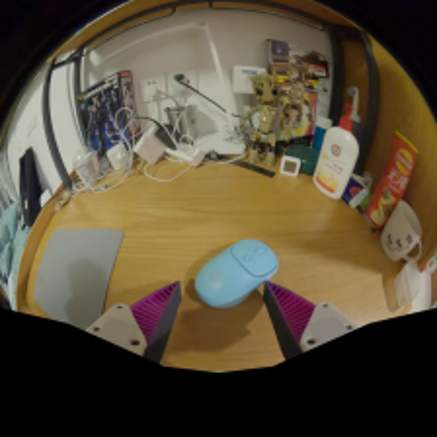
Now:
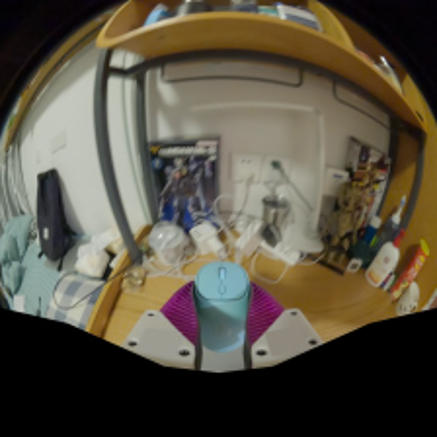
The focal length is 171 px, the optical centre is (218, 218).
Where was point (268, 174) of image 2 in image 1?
[174, 88]
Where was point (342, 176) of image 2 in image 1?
[255, 72]
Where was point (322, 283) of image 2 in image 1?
[232, 182]
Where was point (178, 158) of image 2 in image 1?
[94, 97]
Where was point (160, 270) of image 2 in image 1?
[80, 188]
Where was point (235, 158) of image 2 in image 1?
[142, 84]
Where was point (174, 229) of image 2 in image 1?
[91, 151]
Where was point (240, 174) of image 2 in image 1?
[148, 94]
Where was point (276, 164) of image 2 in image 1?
[179, 78]
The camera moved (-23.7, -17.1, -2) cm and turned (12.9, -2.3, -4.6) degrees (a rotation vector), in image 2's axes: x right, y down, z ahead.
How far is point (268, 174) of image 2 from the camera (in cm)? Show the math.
Match in image 1: (174, 88)
Lens distortion: too large to triangulate
Estimated depth ≈ 49.0 cm
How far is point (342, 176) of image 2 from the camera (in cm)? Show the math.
Match in image 1: (255, 72)
Lens distortion: too large to triangulate
Estimated depth ≈ 40.7 cm
